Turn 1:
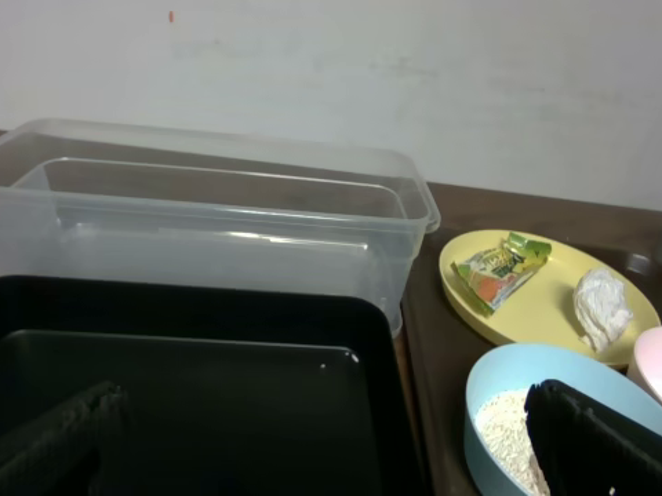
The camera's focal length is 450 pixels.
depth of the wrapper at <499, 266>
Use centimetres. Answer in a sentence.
The depth is 42.2 centimetres.

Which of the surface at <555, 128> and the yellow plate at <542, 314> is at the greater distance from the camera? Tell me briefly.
the surface at <555, 128>

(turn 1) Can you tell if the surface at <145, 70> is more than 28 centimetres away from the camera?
Yes.

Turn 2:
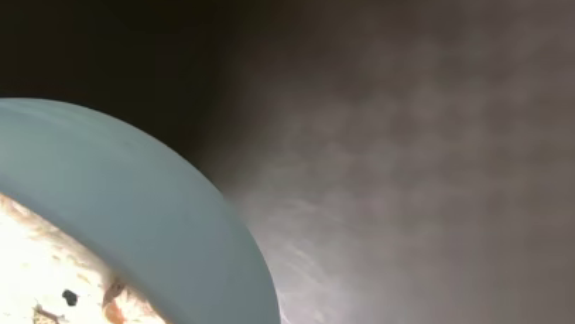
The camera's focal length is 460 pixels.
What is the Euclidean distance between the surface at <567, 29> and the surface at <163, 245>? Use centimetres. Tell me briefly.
Around 16.5 centimetres.

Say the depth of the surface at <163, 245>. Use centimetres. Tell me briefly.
6.5 centimetres or so.

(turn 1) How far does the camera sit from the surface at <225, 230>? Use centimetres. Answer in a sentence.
That's 29.4 centimetres.

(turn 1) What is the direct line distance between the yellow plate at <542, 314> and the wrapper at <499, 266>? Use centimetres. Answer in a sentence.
The distance is about 5.9 centimetres.

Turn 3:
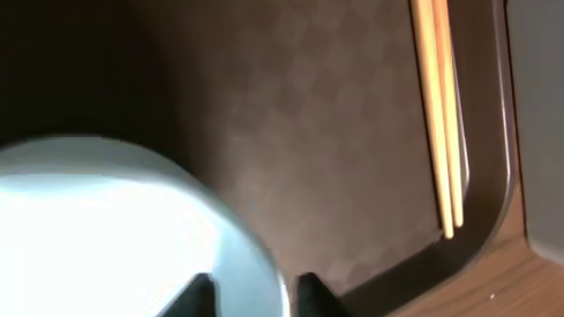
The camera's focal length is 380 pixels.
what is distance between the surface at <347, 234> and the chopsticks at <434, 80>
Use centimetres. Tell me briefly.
Somewhere around 8.2 centimetres.

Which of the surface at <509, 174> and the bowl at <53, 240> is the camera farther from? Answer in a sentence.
I think the surface at <509, 174>.

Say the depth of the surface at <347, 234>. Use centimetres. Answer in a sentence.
The camera is 18.4 centimetres from the surface at <347, 234>.

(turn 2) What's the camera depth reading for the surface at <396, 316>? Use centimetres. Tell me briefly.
19.0 centimetres.

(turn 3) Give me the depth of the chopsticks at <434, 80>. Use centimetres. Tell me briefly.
Around 17.6 centimetres.

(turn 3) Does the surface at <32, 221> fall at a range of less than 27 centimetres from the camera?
Yes.

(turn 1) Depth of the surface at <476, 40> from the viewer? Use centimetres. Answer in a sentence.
The camera is 52.7 centimetres from the surface at <476, 40>.

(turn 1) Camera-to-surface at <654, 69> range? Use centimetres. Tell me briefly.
About 53.8 centimetres.

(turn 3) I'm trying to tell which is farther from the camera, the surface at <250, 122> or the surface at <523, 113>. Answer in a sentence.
It's the surface at <523, 113>.

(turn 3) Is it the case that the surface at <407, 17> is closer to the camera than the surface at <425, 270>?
Yes.

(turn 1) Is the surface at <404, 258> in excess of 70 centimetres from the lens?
No.

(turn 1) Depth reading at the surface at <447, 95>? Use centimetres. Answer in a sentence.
Its depth is about 56.0 centimetres.

